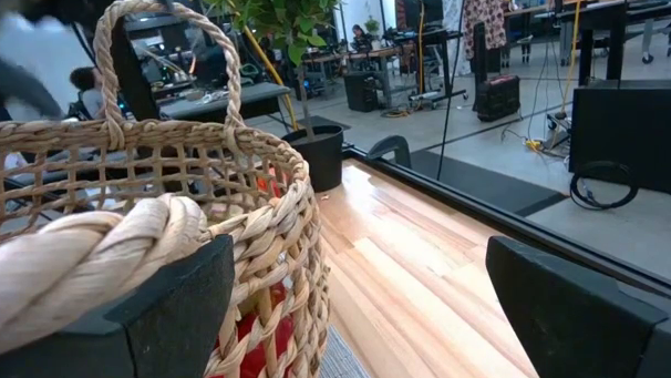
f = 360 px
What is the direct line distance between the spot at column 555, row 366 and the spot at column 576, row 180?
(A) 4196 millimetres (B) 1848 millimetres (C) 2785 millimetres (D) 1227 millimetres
C
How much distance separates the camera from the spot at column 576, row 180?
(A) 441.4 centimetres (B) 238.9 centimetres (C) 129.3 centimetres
B
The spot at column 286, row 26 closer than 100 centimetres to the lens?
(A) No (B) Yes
B
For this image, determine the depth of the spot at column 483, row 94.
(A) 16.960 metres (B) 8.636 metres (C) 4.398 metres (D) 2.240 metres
C
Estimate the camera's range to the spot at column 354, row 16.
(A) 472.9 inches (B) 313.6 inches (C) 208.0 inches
C
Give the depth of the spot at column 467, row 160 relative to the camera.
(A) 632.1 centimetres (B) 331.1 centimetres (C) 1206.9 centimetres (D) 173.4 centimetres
B
